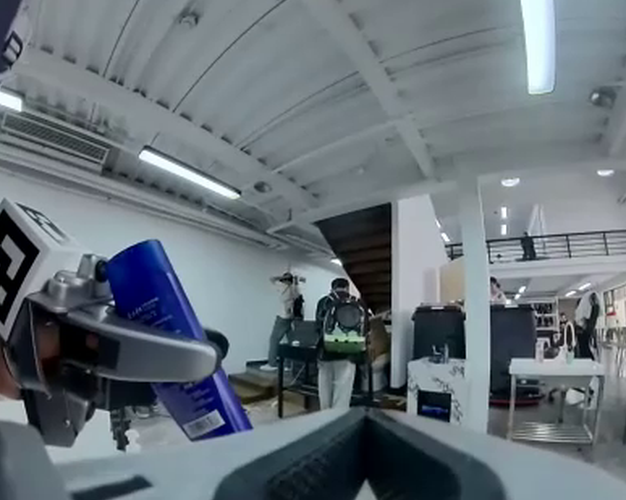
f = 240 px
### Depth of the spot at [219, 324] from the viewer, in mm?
3759 millimeters

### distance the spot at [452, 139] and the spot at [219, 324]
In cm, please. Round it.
396 centimeters

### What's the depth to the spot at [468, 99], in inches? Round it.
63 inches

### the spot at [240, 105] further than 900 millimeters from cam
yes

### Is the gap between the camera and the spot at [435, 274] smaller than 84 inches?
no

